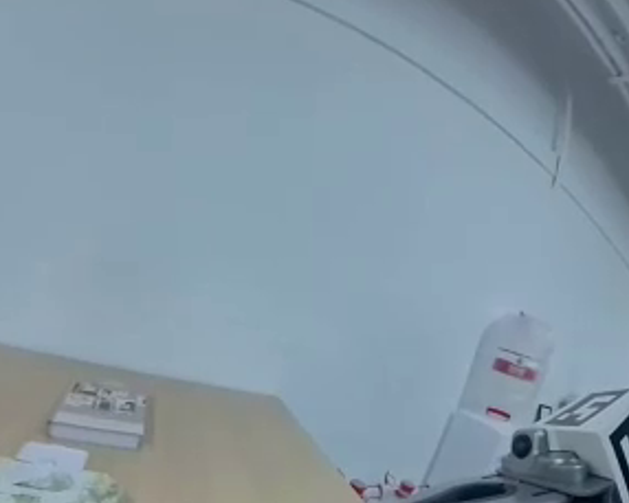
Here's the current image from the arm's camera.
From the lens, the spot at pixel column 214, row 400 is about 835 millimetres away.
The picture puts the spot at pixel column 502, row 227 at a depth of 1510 millimetres.
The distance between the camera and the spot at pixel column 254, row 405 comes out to 896 millimetres.
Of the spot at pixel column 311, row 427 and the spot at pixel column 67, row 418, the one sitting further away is the spot at pixel column 311, row 427.
